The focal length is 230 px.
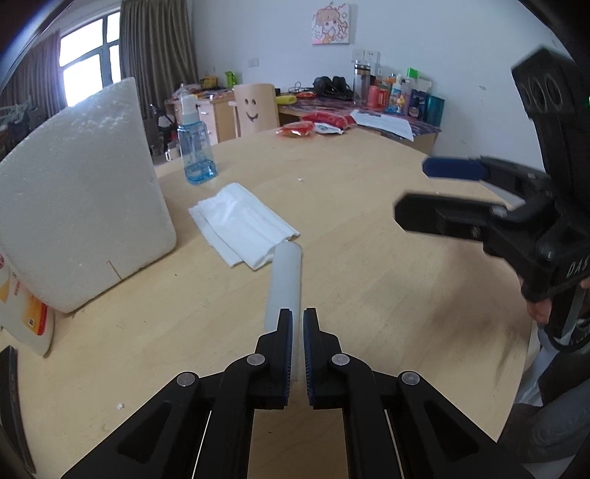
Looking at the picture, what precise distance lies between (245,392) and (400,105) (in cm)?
109.8

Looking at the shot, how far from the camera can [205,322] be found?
0.15m

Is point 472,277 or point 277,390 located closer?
point 277,390

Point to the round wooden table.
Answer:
[368,295]

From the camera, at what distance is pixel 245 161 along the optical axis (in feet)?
1.10

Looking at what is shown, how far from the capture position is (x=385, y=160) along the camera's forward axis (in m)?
0.36

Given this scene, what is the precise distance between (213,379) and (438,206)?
0.366ft

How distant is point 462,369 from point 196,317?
7.78 inches

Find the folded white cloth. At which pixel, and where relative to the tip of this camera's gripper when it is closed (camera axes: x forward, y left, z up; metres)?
[241, 224], offset (0.074, 0.050, 0.064)

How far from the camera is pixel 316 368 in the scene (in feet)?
0.26

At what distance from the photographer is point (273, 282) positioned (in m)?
0.17

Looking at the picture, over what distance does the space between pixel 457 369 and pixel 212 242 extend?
22.9 cm

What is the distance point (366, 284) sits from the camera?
172 millimetres

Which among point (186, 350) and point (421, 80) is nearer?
point (186, 350)

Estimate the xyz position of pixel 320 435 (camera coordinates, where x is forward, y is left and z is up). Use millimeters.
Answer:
(97, -13, -100)

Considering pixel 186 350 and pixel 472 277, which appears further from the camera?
pixel 472 277

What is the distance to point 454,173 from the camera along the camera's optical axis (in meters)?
0.14

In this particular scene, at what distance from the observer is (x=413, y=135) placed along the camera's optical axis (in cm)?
55.0

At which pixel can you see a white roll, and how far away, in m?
(285, 280), 0.172 m

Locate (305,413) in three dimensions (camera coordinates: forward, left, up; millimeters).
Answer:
(107, -5, -90)
